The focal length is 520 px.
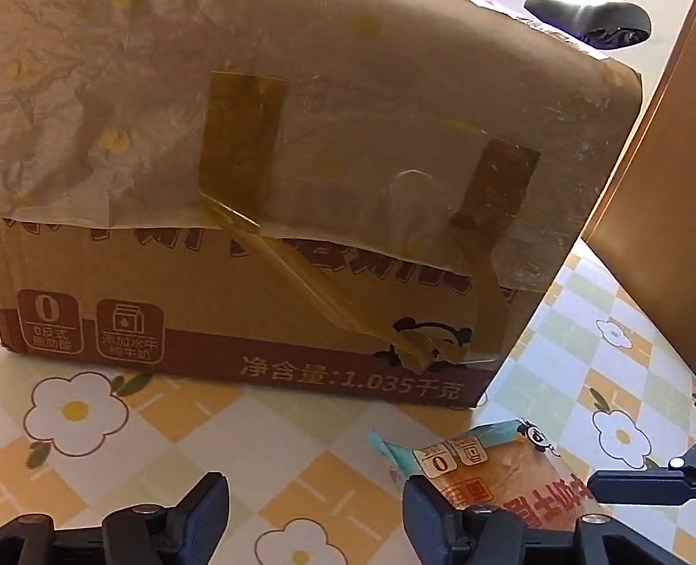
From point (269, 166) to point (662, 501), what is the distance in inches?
9.62

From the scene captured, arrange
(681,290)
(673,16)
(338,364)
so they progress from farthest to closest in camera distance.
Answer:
(673,16) > (681,290) > (338,364)

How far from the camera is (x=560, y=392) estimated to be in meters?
0.36

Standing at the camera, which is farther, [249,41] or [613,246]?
[613,246]

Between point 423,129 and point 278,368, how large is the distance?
14.7 centimetres

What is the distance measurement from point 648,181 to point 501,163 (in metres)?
0.47

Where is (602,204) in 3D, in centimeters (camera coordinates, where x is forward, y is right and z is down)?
(63.0, 33.5, -11.3)

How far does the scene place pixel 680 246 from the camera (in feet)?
1.81

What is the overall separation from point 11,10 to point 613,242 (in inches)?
26.32

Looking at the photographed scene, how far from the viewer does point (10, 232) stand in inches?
8.12

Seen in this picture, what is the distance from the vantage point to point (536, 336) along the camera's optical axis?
412 mm

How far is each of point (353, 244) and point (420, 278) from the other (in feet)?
0.13

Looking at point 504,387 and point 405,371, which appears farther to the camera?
point 504,387

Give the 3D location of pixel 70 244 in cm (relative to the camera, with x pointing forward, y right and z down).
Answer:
(21.6, -12.6, -2.1)

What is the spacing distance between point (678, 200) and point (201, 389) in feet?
1.90

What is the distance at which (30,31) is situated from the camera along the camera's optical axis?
15.7 cm

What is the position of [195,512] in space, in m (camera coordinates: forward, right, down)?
(0.102, -0.033, 0.049)

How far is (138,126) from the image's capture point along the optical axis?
188 millimetres

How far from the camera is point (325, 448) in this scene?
266 mm

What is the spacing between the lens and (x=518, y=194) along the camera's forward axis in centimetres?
22.7

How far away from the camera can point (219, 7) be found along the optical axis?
0.538 ft

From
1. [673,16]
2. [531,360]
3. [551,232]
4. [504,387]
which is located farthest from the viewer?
[673,16]

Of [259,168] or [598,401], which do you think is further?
[598,401]
